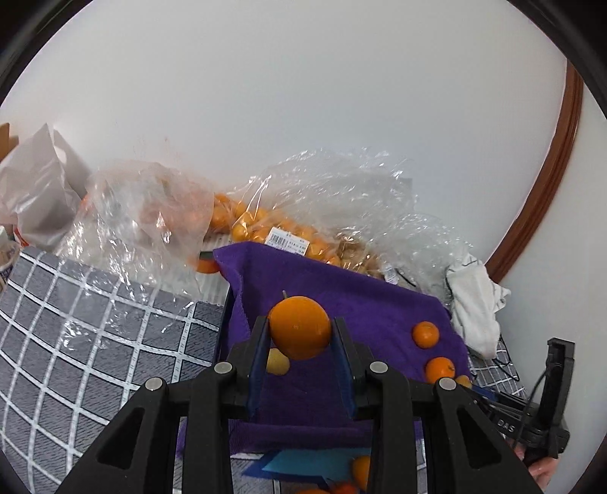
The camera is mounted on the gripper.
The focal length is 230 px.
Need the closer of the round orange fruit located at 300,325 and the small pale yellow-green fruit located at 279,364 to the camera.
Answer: The round orange fruit.
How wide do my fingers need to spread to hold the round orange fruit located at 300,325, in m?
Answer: 0.030 m.
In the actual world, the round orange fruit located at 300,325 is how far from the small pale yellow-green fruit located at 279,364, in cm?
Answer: 9.7 cm.
